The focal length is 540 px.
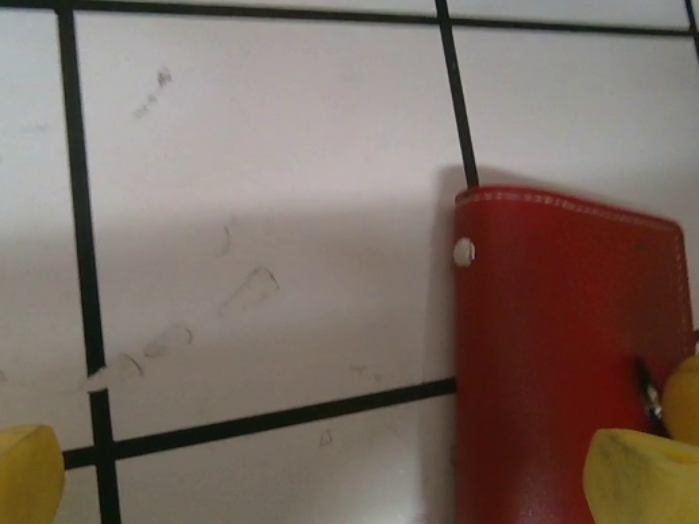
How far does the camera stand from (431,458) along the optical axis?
0.436ft

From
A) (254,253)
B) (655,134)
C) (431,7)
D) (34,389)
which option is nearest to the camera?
(34,389)

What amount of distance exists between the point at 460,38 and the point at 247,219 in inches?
3.28

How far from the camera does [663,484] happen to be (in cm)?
7.7

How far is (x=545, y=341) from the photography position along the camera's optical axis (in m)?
0.129

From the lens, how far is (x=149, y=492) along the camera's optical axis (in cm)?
10.9

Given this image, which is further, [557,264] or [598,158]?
[598,158]

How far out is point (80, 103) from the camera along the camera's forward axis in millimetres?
115

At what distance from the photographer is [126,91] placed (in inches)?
4.68

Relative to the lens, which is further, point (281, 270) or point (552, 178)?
point (552, 178)

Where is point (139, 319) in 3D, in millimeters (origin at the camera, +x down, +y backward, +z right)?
(12, -113, -46)

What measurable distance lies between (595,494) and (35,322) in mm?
111

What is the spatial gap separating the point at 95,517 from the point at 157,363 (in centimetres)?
3.3

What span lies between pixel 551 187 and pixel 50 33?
0.446 feet

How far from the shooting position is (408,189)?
0.463ft

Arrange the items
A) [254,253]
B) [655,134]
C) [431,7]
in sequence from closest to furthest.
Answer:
[254,253] < [431,7] < [655,134]

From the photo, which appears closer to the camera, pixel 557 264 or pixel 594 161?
pixel 557 264

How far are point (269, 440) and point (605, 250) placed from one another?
0.320ft

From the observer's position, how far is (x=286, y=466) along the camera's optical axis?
120mm

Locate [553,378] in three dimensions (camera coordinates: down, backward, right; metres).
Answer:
(0.027, -0.128, 0.048)

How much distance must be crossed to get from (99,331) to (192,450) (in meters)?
0.032

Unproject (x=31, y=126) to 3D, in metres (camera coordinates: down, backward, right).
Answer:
(-0.029, -0.111, -0.069)

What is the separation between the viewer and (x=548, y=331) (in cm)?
13.0
